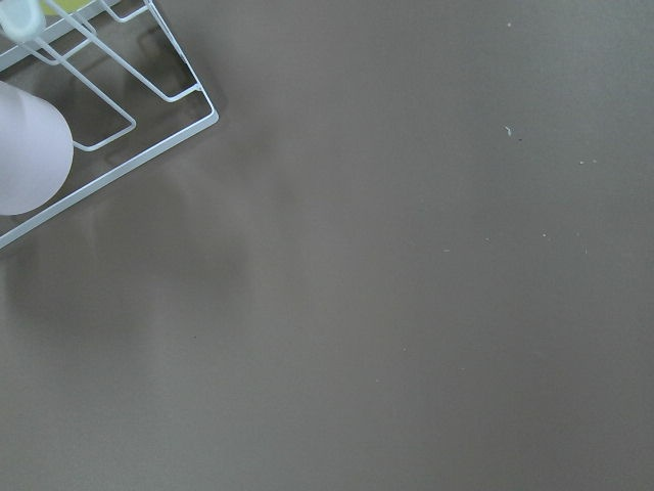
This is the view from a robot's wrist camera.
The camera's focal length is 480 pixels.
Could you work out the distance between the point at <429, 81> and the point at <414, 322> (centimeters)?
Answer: 18.8
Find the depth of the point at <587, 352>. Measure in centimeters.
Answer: 35.2
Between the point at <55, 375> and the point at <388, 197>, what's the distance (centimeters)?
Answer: 28.6
